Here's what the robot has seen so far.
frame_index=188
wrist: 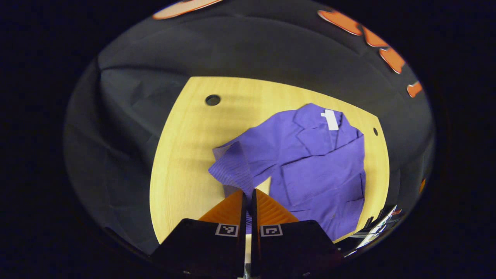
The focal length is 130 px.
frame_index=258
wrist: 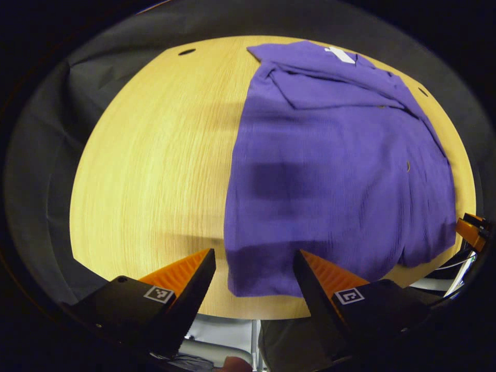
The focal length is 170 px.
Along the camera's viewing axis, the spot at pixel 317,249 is 14.1 cm out.
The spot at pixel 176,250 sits 15.3 cm from the camera.
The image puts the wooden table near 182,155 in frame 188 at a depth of 33.5 cm.
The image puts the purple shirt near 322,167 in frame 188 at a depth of 33.1 cm.
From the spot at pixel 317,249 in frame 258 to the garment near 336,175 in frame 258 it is 8.9 cm.
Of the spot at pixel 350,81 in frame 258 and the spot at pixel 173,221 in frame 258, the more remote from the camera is the spot at pixel 350,81 in frame 258.
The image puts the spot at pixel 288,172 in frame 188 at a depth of 32.9 cm.
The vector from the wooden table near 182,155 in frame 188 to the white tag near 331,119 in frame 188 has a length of 56.8 cm.
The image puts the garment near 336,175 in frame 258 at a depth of 15.7 cm.
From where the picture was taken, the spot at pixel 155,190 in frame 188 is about 28.3 cm away.
